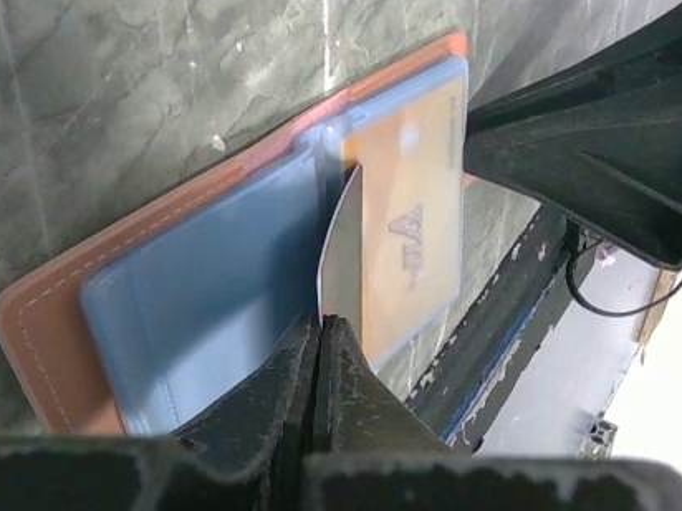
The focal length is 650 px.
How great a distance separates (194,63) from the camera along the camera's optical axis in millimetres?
130

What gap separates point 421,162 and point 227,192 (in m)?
0.075

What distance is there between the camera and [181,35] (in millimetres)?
125

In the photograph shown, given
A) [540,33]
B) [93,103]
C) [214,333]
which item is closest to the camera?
[93,103]

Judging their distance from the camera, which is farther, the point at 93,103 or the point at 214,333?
the point at 214,333

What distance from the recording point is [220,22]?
0.431ft

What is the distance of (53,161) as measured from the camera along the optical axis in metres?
0.113

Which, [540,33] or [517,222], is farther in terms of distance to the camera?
[517,222]

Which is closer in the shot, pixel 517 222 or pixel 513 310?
pixel 517 222

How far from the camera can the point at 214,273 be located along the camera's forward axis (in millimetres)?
142

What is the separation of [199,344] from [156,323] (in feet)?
0.052

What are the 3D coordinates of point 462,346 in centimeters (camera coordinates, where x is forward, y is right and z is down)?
(30.6, 5.8, 4.3)

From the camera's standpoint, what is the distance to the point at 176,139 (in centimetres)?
13.3

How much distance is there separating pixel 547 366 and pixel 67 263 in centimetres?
39.4

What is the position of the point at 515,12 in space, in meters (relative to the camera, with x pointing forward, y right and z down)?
(0.233, 0.064, -0.088)

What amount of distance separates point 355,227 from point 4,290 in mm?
91

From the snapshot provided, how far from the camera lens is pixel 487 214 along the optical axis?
27.7 cm

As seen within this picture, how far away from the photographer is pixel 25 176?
110mm

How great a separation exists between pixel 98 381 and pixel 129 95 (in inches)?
2.22

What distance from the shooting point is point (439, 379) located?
0.977ft

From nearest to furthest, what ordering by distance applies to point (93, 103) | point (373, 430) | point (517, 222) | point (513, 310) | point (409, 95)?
point (373, 430) → point (93, 103) → point (409, 95) → point (517, 222) → point (513, 310)

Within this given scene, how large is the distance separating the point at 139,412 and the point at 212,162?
0.183 feet

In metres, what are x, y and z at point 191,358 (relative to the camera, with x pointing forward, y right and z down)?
(0.145, -0.033, 0.023)
